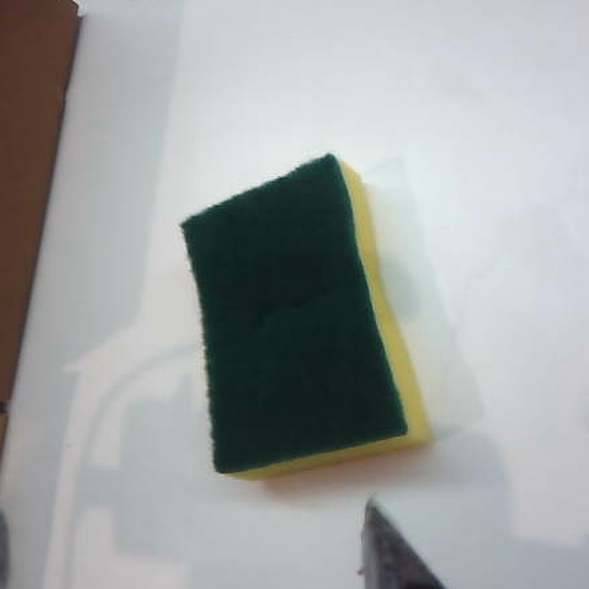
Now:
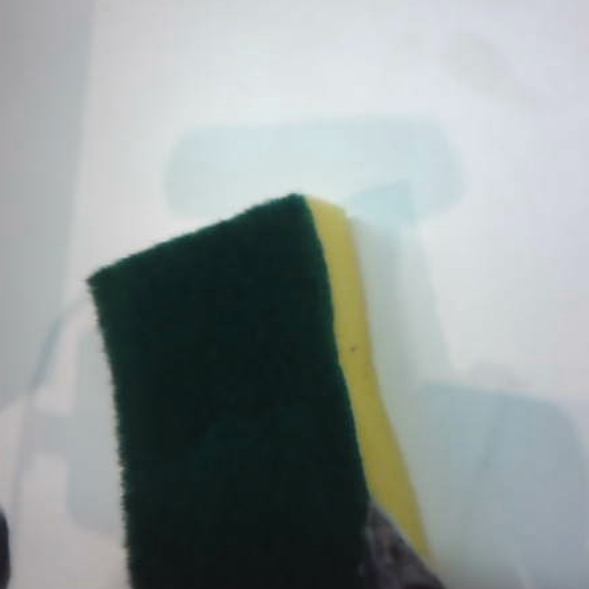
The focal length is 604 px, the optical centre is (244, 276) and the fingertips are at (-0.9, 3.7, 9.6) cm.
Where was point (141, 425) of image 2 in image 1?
[219, 317]
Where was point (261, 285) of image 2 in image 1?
[306, 214]
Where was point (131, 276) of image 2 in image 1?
[214, 218]
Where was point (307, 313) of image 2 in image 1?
[337, 228]
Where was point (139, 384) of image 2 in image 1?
[218, 289]
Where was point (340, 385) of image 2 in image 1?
[361, 276]
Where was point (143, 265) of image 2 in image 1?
[222, 210]
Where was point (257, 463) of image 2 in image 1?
[304, 331]
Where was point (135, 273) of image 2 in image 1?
[216, 216]
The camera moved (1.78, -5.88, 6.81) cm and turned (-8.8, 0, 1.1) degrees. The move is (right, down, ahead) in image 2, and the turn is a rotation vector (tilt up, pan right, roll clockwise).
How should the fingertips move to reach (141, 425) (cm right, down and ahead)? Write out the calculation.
In image 1: (219, 317)
Lens distortion: small
With the camera's turn undone = (219, 317) rotated by (8.8, 0, -1.1) degrees = (219, 225)
Parallax in y = 225 - 425 = -200 px
Pixels from centre = 225 - 276 = -51 px
Depth = (focal length * move down - pixels from centre * move ahead) / parallax = (604 * (-5.88) - (-51) * 6.81) / (-200) = (-3551.52 - (-347.31)) / (-200) = -3204.21 / (-200) = 16.0 cm
Right of the camera = (x - centre x) * depth / focal length = (141 - 244) * 16.0 / 604 = -2.7 cm
Down from the camera = (y - centre y) * depth / focal length = (425 - 276) * 16.0 / 604 = 3.9 cm
Offset = (right, down, depth) - fingertips = (-2.7, 3.9, 16.0) - (-0.9, 3.7, 9.6) = (-1.8, 0.2, 6.4) cm
Between the fingers? no
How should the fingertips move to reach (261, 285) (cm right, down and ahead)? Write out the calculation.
In image 1: (306, 214)
Lens distortion: small
With the camera's turn undone = (306, 214) rotated by (8.8, 0, -1.1) degrees = (306, 117)
Parallax in y = 117 - 285 = -168 px
Pixels from centre = 117 - 276 = -159 px
Depth = (focal length * move down - pixels from centre * move ahead) / parallax = (604 * (-5.88) - (-159) * 6.81) / (-168) = (-3551.52 - (-1082.79)) / (-168) = -2468.73 / (-168) = 14.7 cm
Right of the camera = (x - centre x) * depth / focal length = (261 - 244) * 14.7 / 604 = 0.4 cm
Down from the camera = (y - centre y) * depth / focal length = (285 - 276) * 14.7 / 604 = 0.2 cm
Offset = (right, down, depth) - fingertips = (0.4, 0.2, 14.7) - (-0.9, 3.7, 9.6) = (1.3, -3.5, 5.1) cm
Between the fingers? no
